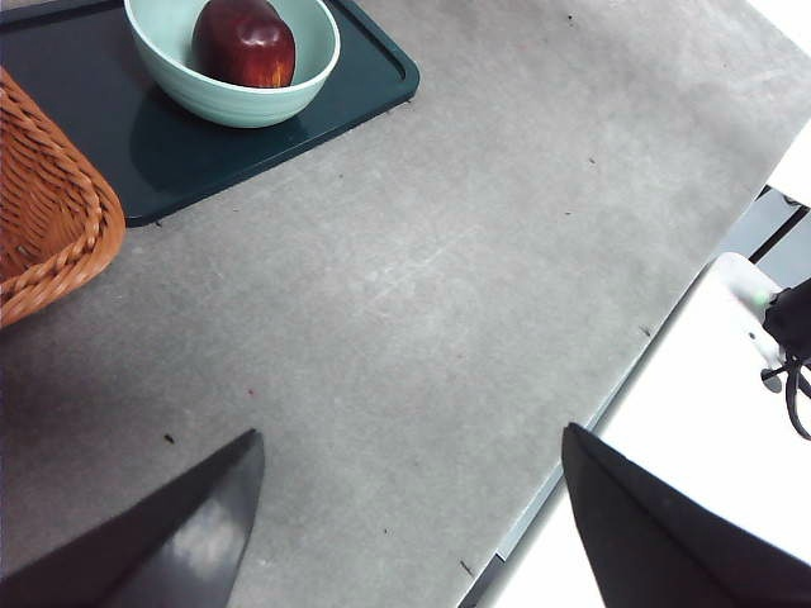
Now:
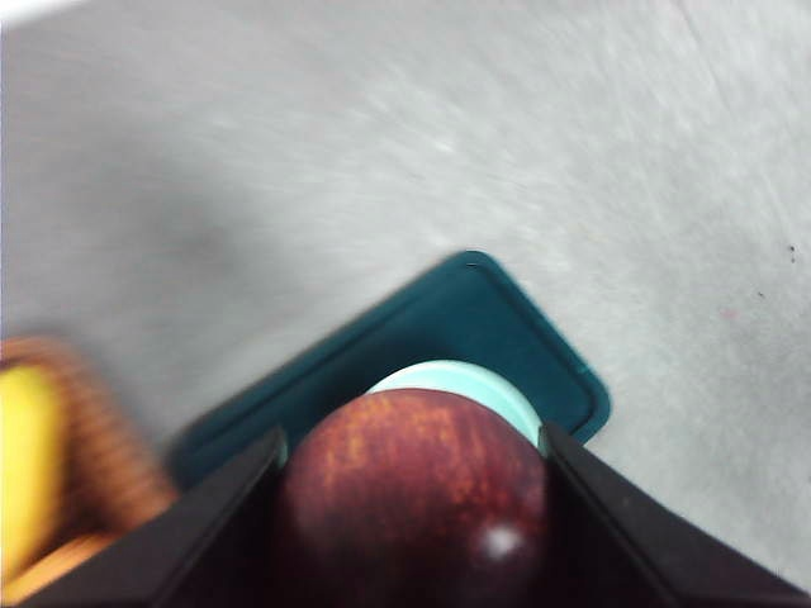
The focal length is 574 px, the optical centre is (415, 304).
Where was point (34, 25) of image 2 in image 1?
out of view
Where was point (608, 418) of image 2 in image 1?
[419, 89]
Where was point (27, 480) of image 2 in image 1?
out of view
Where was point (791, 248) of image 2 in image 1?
[569, 17]
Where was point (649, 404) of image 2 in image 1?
[455, 90]
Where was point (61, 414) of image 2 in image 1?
out of view
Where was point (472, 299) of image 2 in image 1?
out of view
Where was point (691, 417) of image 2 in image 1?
[491, 104]
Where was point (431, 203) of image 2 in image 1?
out of view
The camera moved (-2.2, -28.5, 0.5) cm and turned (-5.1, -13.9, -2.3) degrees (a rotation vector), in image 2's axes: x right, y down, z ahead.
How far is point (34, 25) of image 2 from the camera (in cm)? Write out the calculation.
In image 1: out of view, so can't triangulate
Depth by eye ≈ 45.9 cm
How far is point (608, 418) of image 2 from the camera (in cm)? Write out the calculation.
In image 1: (419, 89)
Lens distortion: small
With the camera's turn undone = (419, 89) rotated by (5.1, 13.9, 2.3) degrees = (575, 23)
Parallax in y = 23 − 418 = -395 px
Pixels from centre = 23 − 304 = -281 px
Depth = (focal length × move down − pixels from centre × move ahead) / parallax = (574 × (-28.5) − (-281) × 0.5) / (-395) = (-16359 − (-140.5)) / (-395) = -16218.5 / (-395) = 41.1 cm
